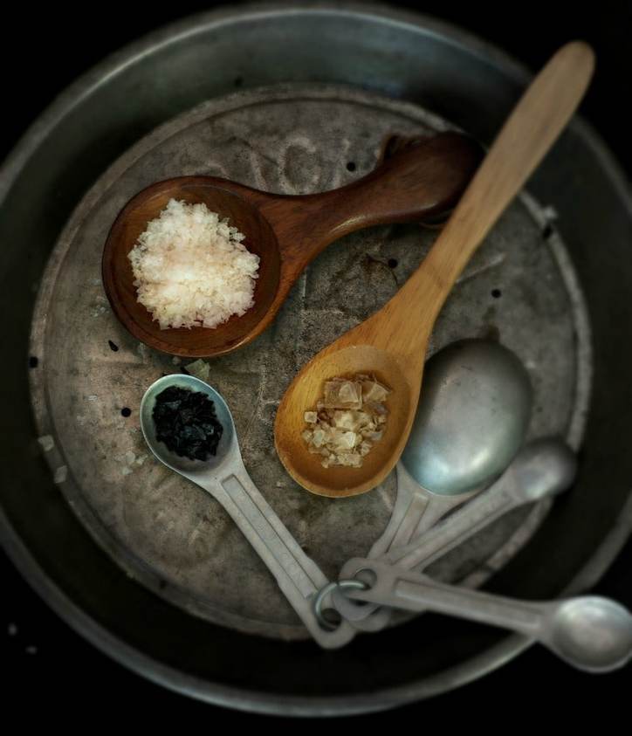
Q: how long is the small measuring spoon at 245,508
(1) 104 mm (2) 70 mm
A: 1
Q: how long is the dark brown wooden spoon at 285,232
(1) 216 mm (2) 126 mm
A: 2
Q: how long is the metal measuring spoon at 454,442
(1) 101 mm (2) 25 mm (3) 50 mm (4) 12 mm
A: 1
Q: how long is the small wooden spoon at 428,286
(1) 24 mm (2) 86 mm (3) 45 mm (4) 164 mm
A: 4
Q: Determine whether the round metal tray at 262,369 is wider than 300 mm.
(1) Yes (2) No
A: 2
